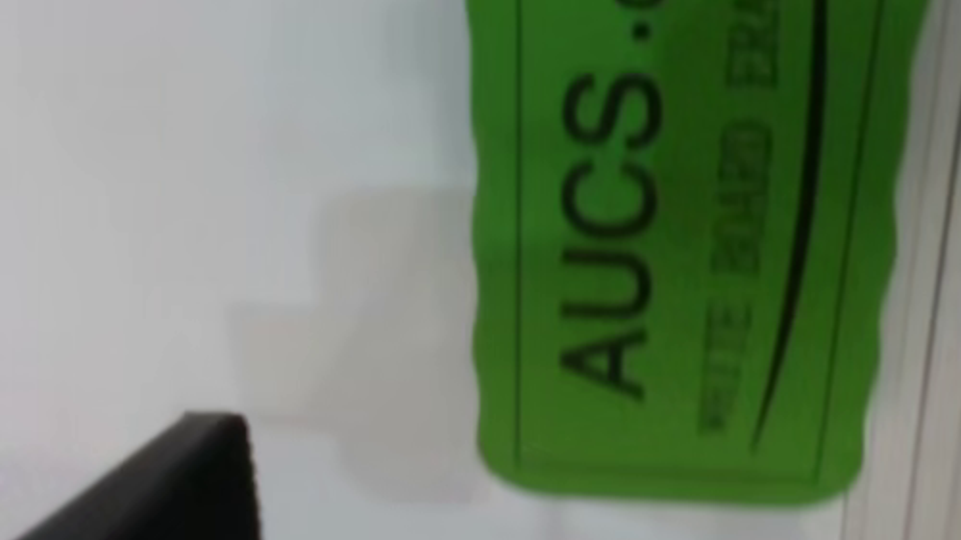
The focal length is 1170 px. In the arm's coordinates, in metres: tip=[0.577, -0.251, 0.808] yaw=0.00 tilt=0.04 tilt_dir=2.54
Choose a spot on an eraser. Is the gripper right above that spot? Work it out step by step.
Eraser: pixel (702, 129)
Going straight down, the gripper lands at: (637, 223)
Offset right in the image ≈ 0.009 m
Offset up in the image ≈ 0.015 m
Image right, in the arm's axes = (cos(yaw), sin(yaw)) = (cos(0.00), sin(0.00)) = (1.000, 0.000)
Image up, in the arm's axes = (-sin(yaw), cos(yaw)) = (0.000, 1.000)
Move = offset right · image right + offset up · image up = 0.009 · (1.000, 0.000) + 0.015 · (0.000, 1.000) = (0.009, 0.015) m
Target = tip + move = (0.577, -0.251) + (0.009, 0.015) = (0.586, -0.236) m
Length of the move = √(0.009² + 0.015²) = 0.017 m
Lined up (within 0.02 m)? 0.017 < 0.02, so yes
